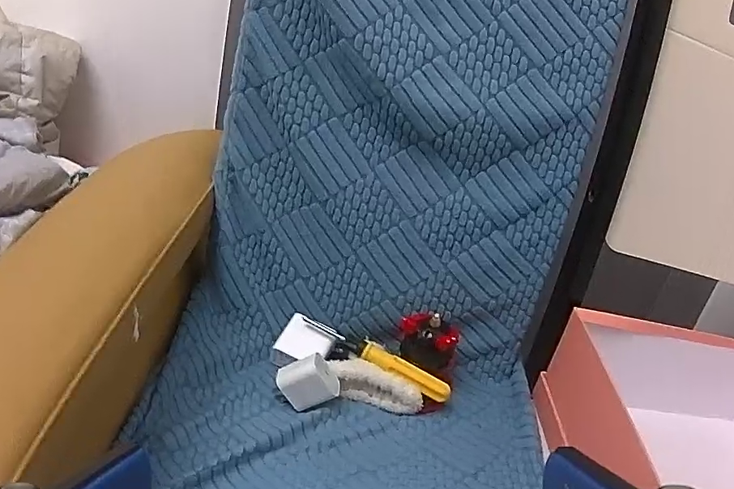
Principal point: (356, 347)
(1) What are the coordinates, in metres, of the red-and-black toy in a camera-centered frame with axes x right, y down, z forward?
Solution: (0.076, 0.024, 0.579)
